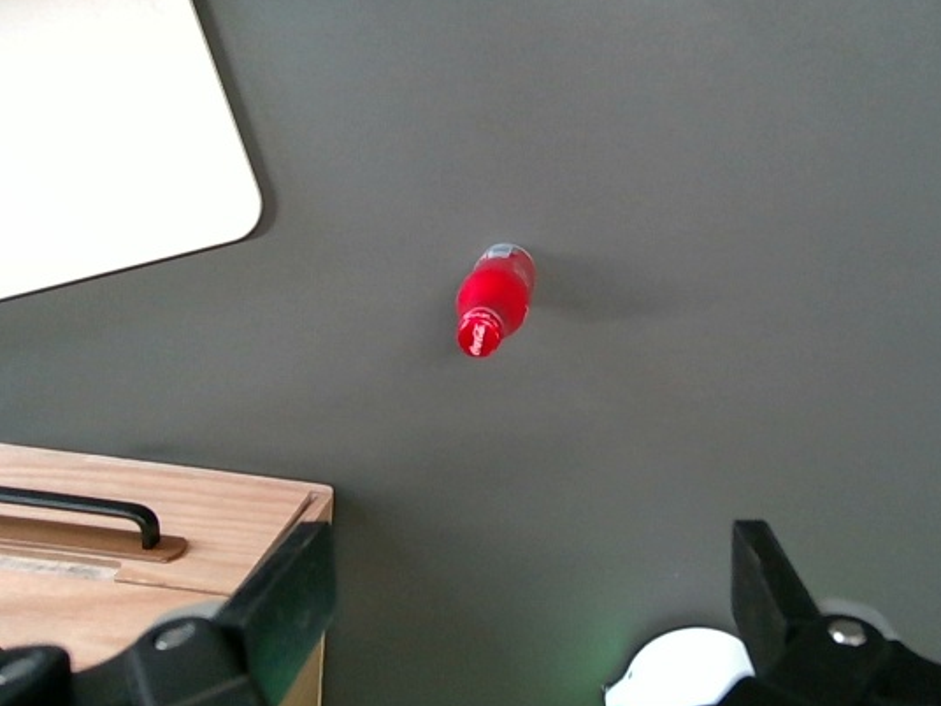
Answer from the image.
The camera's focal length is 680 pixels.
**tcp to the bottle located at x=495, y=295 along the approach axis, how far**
Around 32.2 cm to go.

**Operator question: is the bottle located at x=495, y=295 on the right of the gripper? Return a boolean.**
false

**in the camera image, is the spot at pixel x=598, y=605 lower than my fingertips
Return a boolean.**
True.

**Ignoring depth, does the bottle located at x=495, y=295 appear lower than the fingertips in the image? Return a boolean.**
False.

